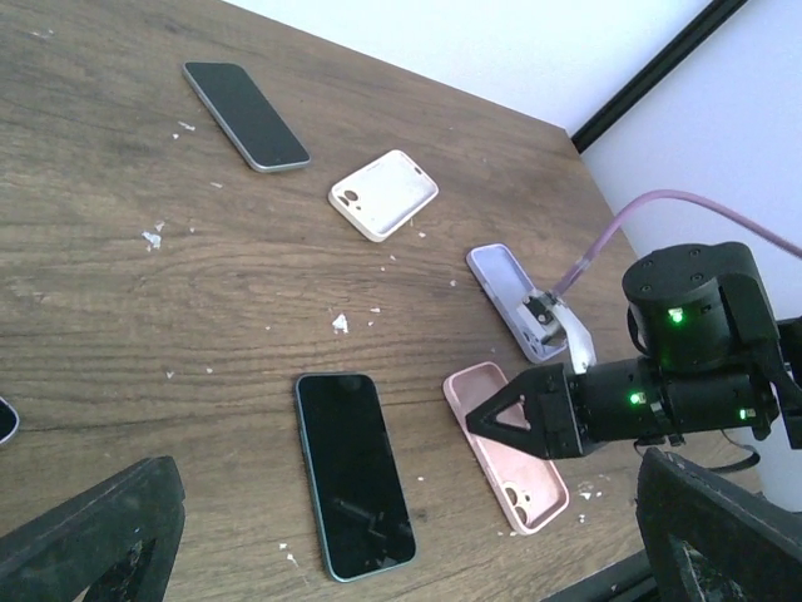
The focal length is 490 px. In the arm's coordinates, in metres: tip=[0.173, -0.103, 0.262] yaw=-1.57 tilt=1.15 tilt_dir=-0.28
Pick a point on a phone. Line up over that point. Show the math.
Phone: pixel (401, 552)
Spot straight below the gripper: below the image
Offset right in the image: about 0.143 m
Offset up in the image: about 0.037 m
Image right, in the arm's axes = (cos(yaw), sin(yaw)) = (cos(-1.57), sin(-1.57)) = (0.001, -1.000)
Image up, in the arm's axes = (-sin(yaw), cos(yaw)) = (1.000, 0.001)
Move = offset right * image right + offset up * image up = 0.143 * (0.001, -1.000) + 0.037 * (1.000, 0.001) = (0.037, -0.143) m
New position = tip + move = (0.173, -0.103) + (0.037, -0.143) = (0.210, -0.246) m
Distance to move = sqrt(0.037^2 + (-0.143)^2) = 0.148 m
Lined up to begin with (within 0.02 m)? 0.148 >= 0.02, so no
